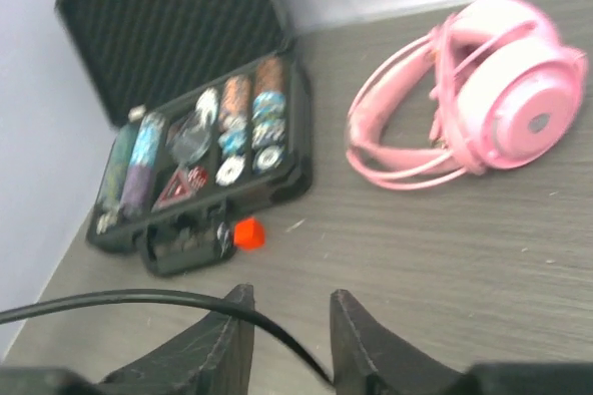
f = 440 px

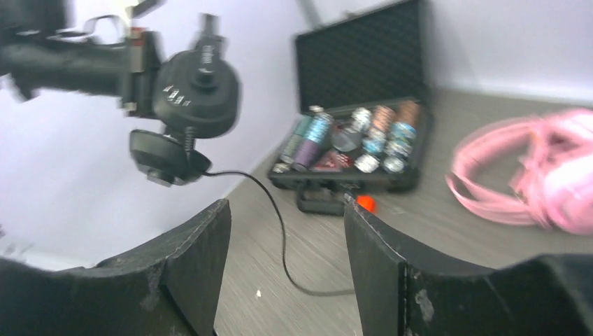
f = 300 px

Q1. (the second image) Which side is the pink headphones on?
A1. right

